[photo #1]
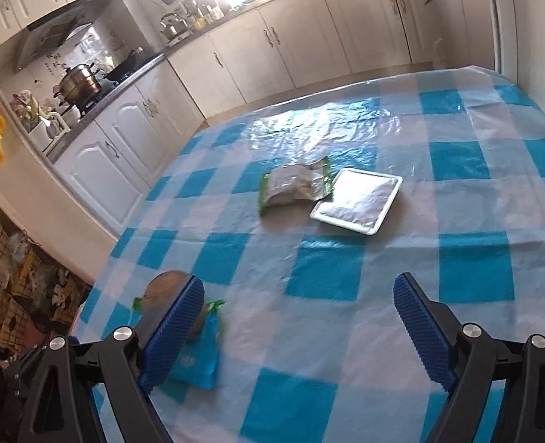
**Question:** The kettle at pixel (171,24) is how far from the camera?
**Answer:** I'd estimate 64.0 in.

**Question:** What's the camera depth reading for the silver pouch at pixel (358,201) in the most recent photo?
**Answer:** Somewhere near 8.2 in.

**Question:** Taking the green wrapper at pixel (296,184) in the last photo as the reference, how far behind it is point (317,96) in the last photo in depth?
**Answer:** Close to 5.1 in.

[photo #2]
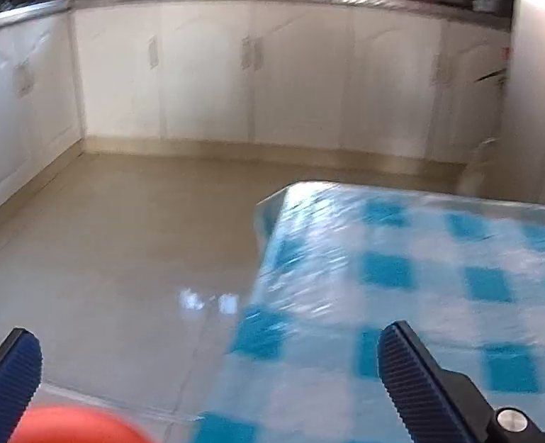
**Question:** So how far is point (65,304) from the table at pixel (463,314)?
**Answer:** My estimate is 43.5 in.

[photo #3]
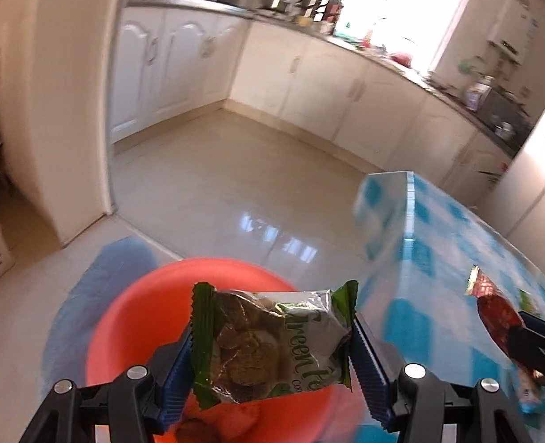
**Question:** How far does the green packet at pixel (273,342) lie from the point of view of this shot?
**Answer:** Around 3.6 in.

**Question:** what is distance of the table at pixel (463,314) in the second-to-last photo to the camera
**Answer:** I'd estimate 14.5 in.

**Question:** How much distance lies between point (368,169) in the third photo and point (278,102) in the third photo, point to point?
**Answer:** I get 30.7 in.

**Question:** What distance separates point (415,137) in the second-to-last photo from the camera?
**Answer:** Depth: 72.3 in.

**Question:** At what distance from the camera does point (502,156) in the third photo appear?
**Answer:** 50.7 in.

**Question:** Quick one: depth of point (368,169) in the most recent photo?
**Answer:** It's 70.8 in away.

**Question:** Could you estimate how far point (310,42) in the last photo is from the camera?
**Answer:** It's roughly 57.7 in from the lens.

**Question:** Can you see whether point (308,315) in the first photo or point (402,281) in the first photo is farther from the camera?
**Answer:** Farther: point (308,315) in the first photo

